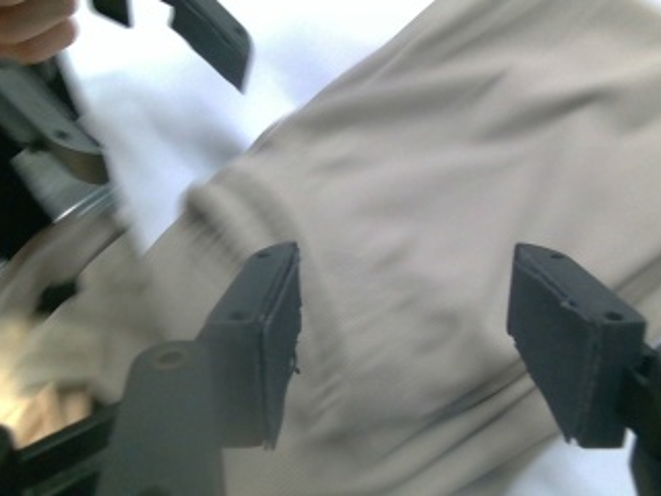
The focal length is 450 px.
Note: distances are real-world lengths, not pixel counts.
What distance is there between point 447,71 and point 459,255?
95mm

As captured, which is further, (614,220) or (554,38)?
(554,38)

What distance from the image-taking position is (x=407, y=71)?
0.21m

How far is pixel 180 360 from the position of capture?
0.221 ft

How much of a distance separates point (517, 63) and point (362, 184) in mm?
94

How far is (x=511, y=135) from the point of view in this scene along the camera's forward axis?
184mm

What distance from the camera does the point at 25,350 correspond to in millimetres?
274

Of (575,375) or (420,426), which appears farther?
(420,426)

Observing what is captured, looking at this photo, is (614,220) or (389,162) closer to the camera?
(614,220)

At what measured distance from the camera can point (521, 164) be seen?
0.18 meters

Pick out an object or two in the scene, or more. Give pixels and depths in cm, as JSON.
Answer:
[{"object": "cloth", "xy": [509, 156], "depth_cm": 18.0}]

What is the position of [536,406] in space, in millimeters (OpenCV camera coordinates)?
(57, 44, 120)

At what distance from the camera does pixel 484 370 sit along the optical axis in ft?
0.43

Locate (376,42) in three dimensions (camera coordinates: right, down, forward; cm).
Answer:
(2.7, -11.9, 25.7)

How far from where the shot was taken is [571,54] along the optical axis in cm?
20.2

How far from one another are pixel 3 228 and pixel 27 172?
5.4 centimetres

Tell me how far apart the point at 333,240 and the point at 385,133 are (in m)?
0.06

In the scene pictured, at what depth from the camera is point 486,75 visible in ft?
0.65
